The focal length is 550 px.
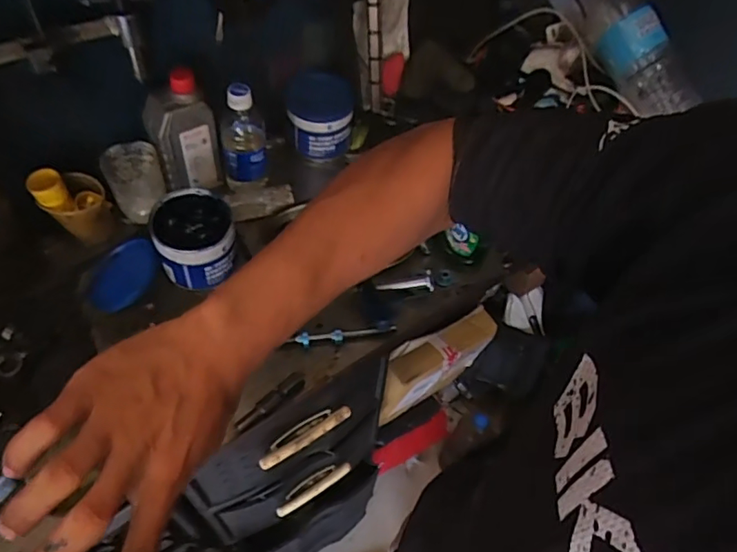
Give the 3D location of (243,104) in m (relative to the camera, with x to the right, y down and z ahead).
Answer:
(-0.164, -0.219, 0.743)

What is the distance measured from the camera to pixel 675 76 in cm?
88.0

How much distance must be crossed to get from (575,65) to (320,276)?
0.730 meters

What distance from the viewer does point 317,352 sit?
2.228 feet

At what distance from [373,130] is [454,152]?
530mm

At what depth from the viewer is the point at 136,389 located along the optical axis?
0.311 meters

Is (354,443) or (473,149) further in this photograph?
(354,443)

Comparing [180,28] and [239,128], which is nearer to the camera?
[180,28]

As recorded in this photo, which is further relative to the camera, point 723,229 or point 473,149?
point 473,149

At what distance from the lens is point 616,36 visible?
87.8 cm

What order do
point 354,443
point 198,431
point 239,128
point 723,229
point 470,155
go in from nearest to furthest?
point 723,229
point 198,431
point 470,155
point 239,128
point 354,443

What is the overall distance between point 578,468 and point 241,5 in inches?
26.98

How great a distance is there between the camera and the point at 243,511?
31.93 inches

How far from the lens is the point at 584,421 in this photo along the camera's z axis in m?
0.261

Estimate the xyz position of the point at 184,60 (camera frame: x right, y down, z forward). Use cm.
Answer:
(-23.3, -26.8, 72.3)

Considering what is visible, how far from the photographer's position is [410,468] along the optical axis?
57.47 inches

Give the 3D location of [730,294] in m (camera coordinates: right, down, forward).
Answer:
(0.138, 0.008, 0.212)

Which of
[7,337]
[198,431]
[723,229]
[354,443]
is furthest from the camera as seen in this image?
[354,443]

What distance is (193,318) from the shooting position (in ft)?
1.108

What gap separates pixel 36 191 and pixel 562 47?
2.711 ft

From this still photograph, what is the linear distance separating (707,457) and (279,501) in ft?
2.490

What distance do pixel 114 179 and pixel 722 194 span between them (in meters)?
0.726

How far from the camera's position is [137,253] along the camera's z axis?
713 millimetres
